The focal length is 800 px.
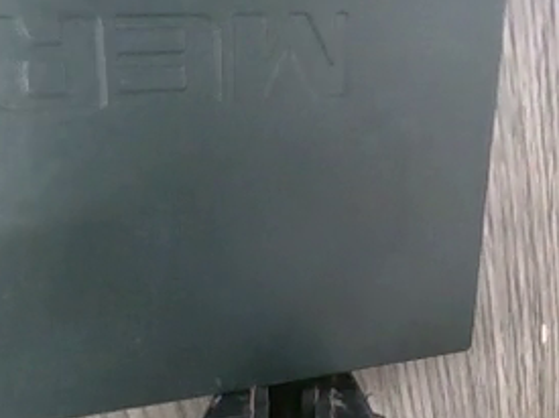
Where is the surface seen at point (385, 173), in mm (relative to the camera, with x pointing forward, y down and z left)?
(117, -5, -16)

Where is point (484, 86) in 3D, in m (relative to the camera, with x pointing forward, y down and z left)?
(0.117, -0.018, -0.030)

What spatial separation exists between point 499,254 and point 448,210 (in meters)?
0.044

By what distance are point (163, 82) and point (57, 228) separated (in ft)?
0.076

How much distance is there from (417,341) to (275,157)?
4.0 centimetres

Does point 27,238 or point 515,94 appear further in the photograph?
point 515,94

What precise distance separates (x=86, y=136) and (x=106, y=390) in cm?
3.7

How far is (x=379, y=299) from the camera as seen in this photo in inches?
4.84

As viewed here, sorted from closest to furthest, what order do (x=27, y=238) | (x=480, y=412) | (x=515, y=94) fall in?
1. (x=27, y=238)
2. (x=515, y=94)
3. (x=480, y=412)

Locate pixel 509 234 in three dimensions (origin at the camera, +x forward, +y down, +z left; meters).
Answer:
(0.160, 0.005, -0.047)

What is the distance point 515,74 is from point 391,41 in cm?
4.7

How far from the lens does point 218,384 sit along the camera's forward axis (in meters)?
0.120

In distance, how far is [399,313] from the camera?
125mm

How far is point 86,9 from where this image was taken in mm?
98

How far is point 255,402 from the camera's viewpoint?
0.116 meters

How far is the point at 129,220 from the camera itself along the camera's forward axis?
0.107 meters

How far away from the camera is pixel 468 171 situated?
12.1 centimetres

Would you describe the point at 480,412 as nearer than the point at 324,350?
No

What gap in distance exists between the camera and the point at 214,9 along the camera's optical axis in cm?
10.3

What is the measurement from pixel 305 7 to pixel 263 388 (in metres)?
0.057

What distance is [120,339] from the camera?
112mm

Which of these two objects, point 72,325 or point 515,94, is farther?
point 515,94

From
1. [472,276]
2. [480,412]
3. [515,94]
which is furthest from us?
[480,412]
